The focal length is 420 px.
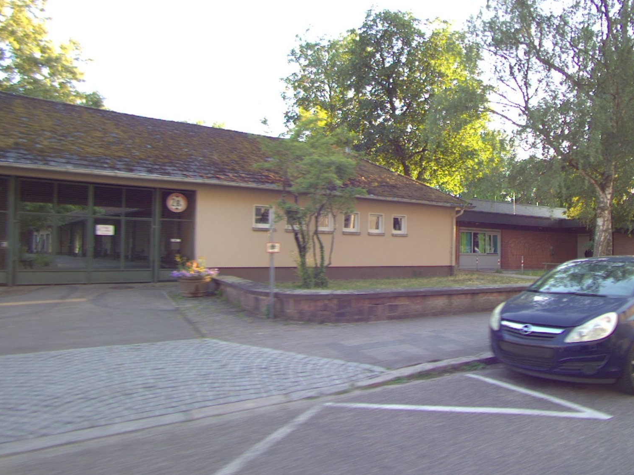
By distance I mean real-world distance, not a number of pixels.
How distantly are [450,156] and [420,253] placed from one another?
8028mm

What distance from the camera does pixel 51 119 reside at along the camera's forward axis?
1458cm

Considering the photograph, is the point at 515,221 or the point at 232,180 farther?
the point at 515,221

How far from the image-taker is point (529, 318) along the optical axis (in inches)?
178

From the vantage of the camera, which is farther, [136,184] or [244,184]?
[136,184]

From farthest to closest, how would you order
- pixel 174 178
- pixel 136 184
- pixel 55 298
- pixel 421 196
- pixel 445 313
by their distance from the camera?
pixel 421 196, pixel 136 184, pixel 174 178, pixel 55 298, pixel 445 313

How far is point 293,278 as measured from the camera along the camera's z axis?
1530 cm

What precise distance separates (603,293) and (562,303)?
1.87 feet

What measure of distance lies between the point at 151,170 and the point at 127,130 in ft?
11.4

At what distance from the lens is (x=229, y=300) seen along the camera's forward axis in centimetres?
956

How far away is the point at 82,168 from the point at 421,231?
12.9 metres

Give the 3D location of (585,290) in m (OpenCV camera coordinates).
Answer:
(3.27, 0.62, 4.79)

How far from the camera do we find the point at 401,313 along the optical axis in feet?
27.3

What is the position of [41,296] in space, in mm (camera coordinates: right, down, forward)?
(-6055, 1250, 9701)

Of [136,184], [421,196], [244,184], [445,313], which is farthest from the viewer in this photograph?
[421,196]

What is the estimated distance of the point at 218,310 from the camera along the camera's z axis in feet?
27.7

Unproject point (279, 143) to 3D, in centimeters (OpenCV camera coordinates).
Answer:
(-102, -252, 1174)

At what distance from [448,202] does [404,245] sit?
2.85 metres

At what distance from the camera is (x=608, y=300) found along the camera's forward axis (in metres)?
4.34

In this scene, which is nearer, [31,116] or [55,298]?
[55,298]

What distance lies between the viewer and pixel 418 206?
18.3m

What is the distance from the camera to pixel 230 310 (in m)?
8.44

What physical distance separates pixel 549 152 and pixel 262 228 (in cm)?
997
